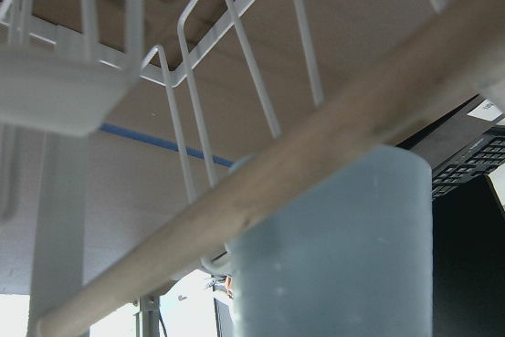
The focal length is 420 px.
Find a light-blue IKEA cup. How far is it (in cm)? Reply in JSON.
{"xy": [333, 274], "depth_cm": 10.3}
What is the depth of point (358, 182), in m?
0.105
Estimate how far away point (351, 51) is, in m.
0.313
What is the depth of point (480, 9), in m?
0.063
